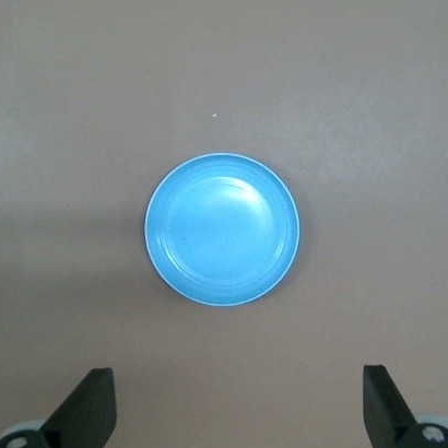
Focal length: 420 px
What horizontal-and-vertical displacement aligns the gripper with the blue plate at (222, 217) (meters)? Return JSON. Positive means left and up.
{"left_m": 0.044, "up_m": 0.017}
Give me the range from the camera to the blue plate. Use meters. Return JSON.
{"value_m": 0.557}
